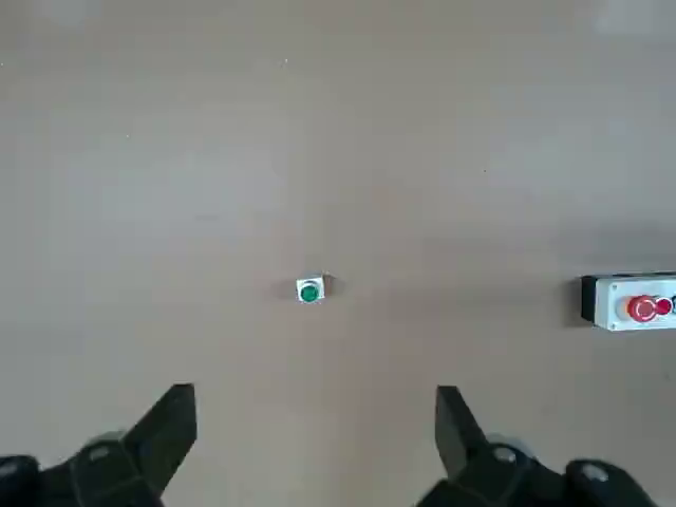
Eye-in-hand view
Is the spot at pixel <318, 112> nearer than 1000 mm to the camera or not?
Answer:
yes
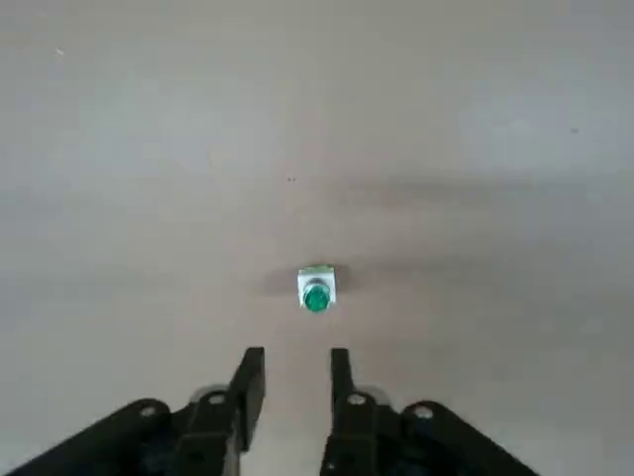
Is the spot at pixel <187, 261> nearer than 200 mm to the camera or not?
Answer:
no
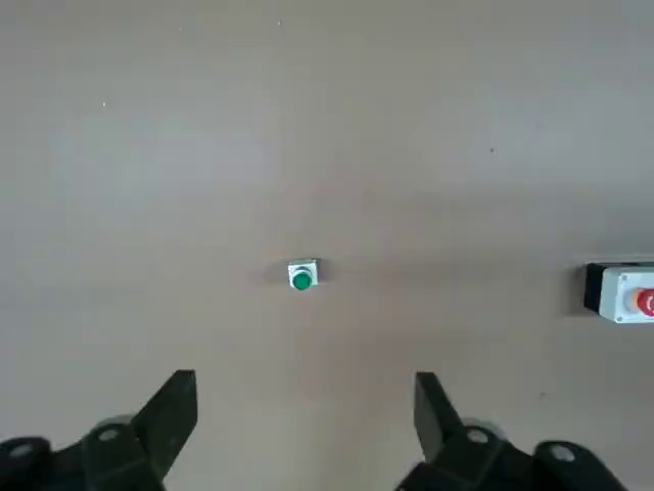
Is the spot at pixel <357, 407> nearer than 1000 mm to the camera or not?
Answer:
yes
